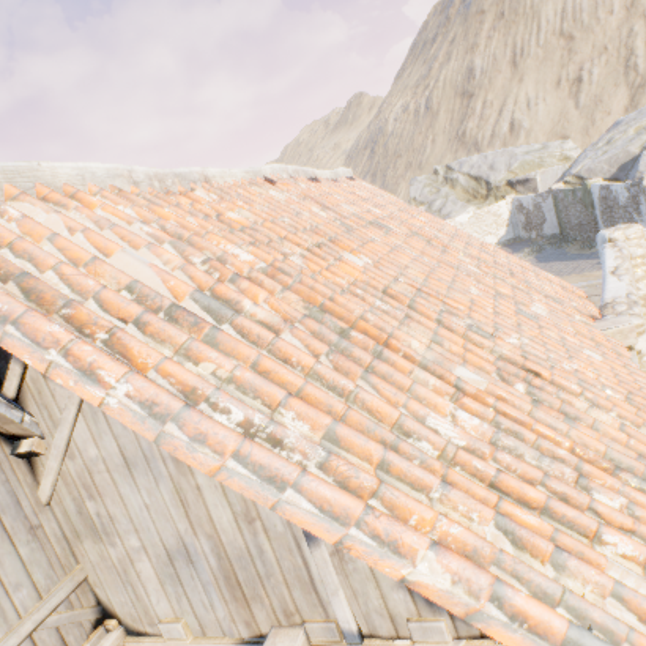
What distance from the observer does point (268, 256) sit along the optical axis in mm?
3214

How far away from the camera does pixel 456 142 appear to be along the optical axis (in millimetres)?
68093

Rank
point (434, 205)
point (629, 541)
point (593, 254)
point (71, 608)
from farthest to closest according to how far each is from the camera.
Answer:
point (434, 205)
point (593, 254)
point (71, 608)
point (629, 541)

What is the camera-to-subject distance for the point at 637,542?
2017mm

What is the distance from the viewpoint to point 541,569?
1.72m

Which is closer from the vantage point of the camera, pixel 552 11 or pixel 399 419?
pixel 399 419

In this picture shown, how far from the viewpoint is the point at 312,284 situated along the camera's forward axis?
3134 millimetres

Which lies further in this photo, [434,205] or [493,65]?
[493,65]

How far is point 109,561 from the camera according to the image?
10.2 feet

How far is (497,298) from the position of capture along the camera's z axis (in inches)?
196

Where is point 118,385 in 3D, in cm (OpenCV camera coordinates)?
(-65, 20, 158)

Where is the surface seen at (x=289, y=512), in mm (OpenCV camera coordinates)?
(-106, 584, 1515)

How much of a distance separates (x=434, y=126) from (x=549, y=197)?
46248 mm

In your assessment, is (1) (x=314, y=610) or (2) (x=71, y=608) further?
(2) (x=71, y=608)

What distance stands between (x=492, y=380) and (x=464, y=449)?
97cm

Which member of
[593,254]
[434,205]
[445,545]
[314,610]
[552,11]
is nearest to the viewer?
[445,545]

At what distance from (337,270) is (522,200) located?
36.2 m

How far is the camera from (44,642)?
2.87 m

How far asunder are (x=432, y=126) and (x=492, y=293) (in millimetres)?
76152

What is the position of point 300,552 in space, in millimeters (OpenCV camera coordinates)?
(-123, 1200, 2571)

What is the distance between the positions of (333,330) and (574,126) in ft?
200

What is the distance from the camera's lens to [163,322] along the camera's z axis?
1.97 meters

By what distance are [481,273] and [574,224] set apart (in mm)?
27151
